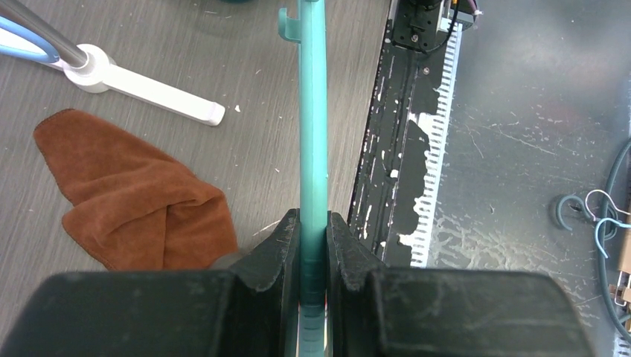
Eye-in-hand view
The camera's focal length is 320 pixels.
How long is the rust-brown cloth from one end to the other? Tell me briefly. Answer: Maybe 27.9 centimeters.
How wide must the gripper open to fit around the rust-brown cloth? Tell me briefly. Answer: Best guess: 15.4 centimeters.
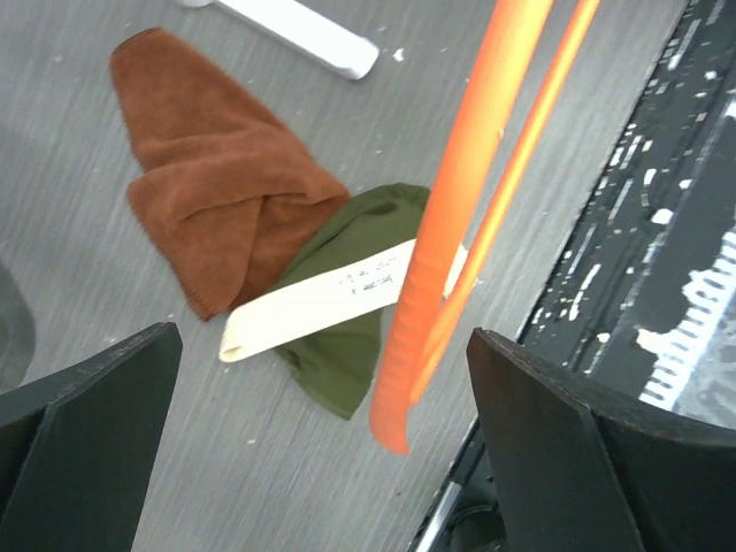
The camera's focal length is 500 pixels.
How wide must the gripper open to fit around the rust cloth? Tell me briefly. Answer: Best guess: 14.6 centimeters.
